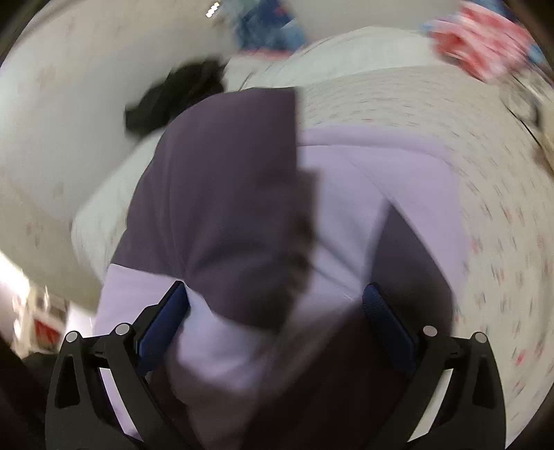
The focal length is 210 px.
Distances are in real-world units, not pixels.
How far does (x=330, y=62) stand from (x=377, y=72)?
0.585 ft

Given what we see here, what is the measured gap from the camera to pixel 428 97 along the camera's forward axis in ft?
0.908

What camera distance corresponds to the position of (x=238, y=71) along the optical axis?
0.722 meters

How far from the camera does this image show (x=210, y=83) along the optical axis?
2.286ft

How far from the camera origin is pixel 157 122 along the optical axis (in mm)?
706

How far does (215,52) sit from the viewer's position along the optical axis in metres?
0.885

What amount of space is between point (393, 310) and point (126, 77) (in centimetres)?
124.2

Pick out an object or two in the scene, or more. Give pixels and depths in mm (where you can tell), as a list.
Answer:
- jacket (225, 194)
- pink cloth (485, 38)
- black garment (172, 95): 632 mm
- flower-printed sheet (485, 194)

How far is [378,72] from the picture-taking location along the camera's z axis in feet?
1.322

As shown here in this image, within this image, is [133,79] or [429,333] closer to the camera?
[429,333]

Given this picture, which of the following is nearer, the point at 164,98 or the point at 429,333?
the point at 429,333

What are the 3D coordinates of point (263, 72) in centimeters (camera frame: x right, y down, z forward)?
(-5.3, -62.2, 70.0)

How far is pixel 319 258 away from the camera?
0.129 metres

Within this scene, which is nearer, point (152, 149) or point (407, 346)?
point (407, 346)

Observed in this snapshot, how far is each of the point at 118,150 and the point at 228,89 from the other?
56.4 centimetres

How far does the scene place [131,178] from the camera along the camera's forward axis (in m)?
0.571

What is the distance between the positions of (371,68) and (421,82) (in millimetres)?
181

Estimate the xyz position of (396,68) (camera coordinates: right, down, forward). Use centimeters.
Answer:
(31.5, -41.1, 37.2)
